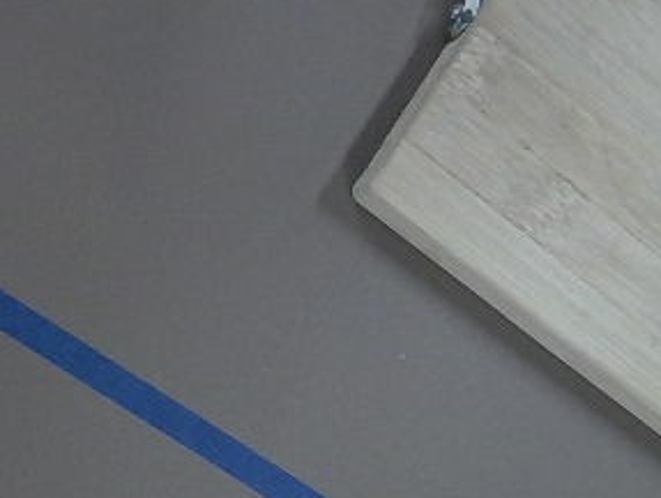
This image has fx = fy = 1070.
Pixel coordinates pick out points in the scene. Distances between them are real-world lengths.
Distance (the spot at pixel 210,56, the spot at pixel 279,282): 7.1 centimetres
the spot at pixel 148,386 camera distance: 31.1 centimetres
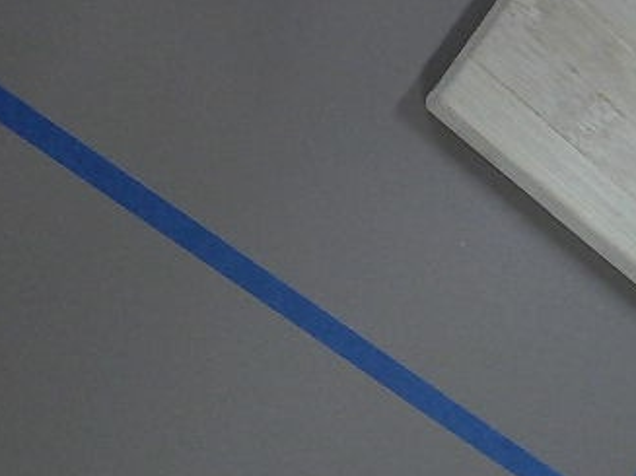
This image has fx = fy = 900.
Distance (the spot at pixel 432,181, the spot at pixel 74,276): 13.1 centimetres
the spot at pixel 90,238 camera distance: 30.5 centimetres
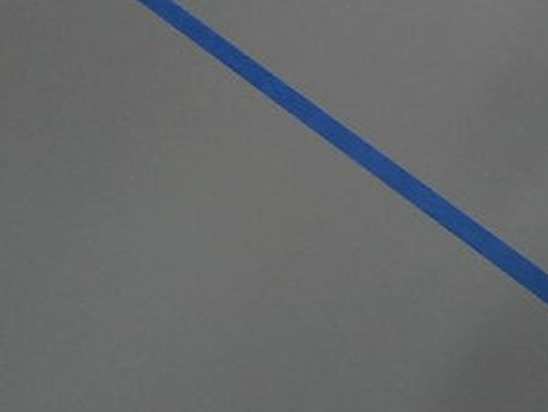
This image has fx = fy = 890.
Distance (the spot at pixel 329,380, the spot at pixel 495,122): 13.1 centimetres
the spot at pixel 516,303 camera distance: 36.1 centimetres
